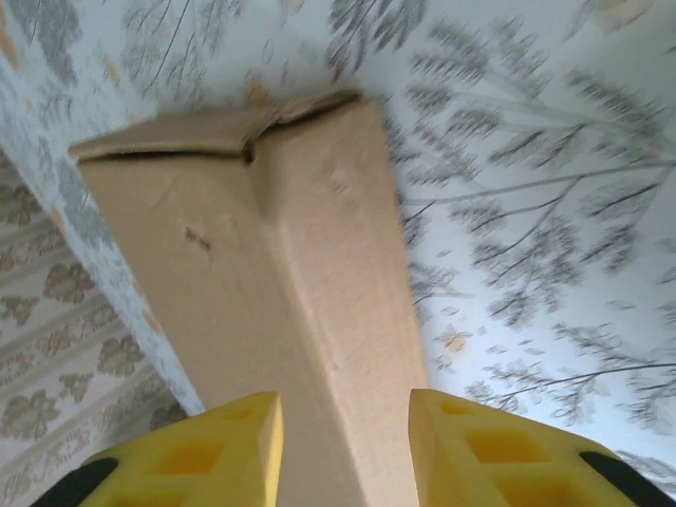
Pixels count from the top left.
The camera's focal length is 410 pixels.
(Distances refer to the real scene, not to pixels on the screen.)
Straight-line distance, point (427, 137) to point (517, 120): 3 cm.
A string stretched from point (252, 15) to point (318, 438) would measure 18 cm.
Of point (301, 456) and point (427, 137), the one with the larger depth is point (301, 456).
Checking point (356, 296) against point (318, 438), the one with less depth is point (356, 296).
